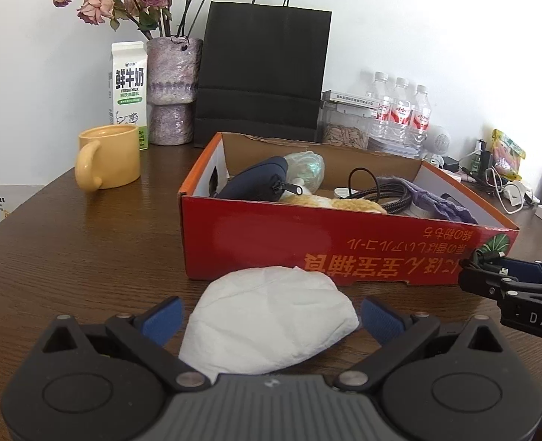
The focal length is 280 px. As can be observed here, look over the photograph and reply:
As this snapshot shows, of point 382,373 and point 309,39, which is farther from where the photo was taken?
point 309,39

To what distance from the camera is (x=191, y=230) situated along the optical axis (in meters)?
0.184

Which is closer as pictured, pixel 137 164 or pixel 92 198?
pixel 92 198

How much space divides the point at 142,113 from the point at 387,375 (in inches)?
23.05

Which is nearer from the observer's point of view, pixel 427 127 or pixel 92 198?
pixel 92 198

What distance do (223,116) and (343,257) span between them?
0.450 m

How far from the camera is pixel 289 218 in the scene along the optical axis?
0.598ft

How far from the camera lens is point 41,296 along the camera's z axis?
0.162 m

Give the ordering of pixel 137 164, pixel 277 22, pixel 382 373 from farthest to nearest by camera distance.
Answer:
pixel 277 22
pixel 137 164
pixel 382 373

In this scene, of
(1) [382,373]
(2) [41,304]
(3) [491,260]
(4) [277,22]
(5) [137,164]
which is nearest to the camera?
(1) [382,373]

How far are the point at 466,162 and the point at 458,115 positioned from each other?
15.2 centimetres

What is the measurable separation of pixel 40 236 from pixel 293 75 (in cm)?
51.6

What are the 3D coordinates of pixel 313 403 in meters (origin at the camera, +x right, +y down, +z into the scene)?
(0.009, 0.039, 0.050)

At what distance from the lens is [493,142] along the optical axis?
26.08 inches

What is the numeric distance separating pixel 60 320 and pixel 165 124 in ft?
1.825

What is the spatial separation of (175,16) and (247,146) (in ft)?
1.457

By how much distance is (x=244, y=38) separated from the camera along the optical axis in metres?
0.478

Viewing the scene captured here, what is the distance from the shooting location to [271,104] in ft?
1.770

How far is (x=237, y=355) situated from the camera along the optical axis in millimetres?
135

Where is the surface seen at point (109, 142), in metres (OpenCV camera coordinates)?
(-0.215, -0.106, 0.317)

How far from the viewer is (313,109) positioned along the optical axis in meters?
0.542

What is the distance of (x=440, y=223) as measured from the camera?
192 mm

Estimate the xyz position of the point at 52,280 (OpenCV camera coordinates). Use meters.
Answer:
(-0.188, 0.049, 0.180)
